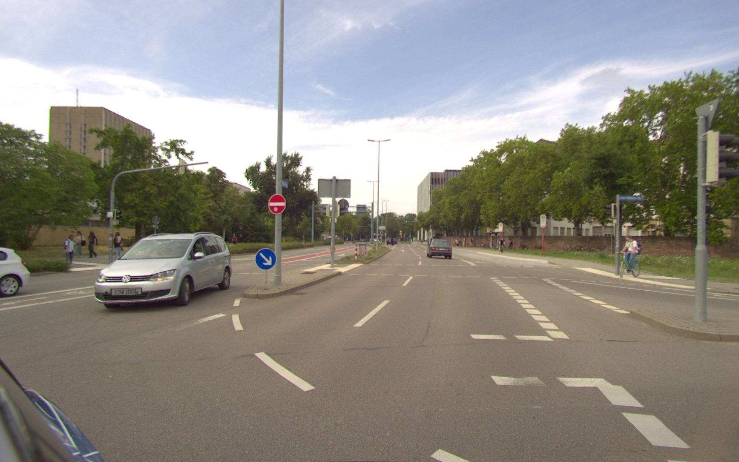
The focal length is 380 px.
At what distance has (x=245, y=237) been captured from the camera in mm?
69374

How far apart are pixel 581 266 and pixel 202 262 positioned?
62.3 feet

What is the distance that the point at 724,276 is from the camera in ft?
53.6

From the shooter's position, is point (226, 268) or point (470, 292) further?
point (226, 268)

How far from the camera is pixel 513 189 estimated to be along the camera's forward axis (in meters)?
54.3

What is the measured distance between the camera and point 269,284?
10.9 metres

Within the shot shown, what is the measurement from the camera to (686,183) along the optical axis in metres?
40.2

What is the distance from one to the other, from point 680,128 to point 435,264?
102 ft

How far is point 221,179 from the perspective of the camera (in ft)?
189

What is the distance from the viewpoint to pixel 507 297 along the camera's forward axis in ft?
31.2

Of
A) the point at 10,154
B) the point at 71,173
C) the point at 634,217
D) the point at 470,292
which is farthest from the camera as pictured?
the point at 634,217

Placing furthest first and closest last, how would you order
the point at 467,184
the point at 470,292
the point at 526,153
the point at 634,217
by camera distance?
1. the point at 467,184
2. the point at 526,153
3. the point at 634,217
4. the point at 470,292

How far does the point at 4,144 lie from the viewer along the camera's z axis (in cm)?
2245

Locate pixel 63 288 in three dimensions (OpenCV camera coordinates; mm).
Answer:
(-9586, 1820, 12263)

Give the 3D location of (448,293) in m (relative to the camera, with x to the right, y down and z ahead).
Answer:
(2.30, 1.68, 10.38)

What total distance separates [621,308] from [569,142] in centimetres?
4744

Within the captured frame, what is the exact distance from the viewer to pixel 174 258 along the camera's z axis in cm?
913

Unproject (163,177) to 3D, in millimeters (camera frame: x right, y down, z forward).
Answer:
(-19372, -4884, 37189)

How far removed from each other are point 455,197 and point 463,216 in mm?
4309

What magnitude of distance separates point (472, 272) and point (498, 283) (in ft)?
14.2

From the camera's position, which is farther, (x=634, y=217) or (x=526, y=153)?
(x=526, y=153)

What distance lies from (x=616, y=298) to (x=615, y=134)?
28.3 m

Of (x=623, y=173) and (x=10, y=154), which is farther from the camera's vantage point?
(x=623, y=173)
